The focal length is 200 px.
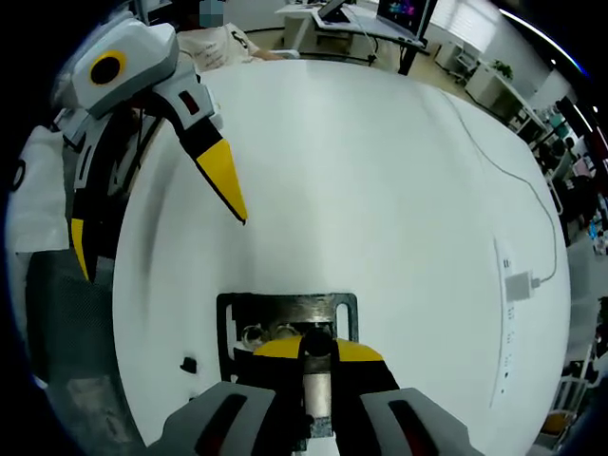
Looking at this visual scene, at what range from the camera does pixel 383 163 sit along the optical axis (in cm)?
24.2

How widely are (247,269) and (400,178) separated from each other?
215 mm

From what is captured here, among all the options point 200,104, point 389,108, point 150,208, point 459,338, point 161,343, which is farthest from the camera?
point 389,108

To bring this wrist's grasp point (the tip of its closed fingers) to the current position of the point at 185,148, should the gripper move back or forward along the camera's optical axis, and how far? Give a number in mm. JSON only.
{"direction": "back", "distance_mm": 30}

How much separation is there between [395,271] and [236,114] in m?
0.317

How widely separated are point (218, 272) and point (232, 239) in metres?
0.036

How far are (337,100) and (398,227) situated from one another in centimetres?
23.8

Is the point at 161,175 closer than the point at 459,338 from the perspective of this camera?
No

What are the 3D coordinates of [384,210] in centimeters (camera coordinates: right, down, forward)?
(8.2, -3.5, 22.1)

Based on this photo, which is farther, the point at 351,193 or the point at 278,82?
the point at 278,82

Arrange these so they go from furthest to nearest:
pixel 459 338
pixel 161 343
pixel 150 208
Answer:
pixel 150 208 → pixel 459 338 → pixel 161 343

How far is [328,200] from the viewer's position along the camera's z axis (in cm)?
21.9

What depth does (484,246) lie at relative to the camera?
0.220m

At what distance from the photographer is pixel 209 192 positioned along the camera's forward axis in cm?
21.3

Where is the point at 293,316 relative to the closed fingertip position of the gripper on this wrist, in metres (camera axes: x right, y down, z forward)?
(-0.018, -0.006, 0.015)

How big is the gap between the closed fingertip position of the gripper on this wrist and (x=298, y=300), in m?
0.031

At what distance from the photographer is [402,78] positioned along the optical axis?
340 mm

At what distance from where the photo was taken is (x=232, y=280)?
7.34 inches

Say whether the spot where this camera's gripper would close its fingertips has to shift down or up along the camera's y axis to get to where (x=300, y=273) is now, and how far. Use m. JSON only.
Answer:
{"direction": "up", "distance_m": 0.031}

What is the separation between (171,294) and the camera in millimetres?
175

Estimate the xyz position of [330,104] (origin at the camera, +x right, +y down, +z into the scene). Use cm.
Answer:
(2.8, -22.1, 27.3)

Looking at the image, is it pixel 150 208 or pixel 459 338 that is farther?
pixel 150 208

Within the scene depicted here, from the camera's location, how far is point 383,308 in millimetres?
189

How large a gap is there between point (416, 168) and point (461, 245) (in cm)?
12.4

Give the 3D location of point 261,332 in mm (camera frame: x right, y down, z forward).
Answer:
(-37, 68, 134)

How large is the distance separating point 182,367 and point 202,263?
0.384 feet

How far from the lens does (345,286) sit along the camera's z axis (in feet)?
0.633
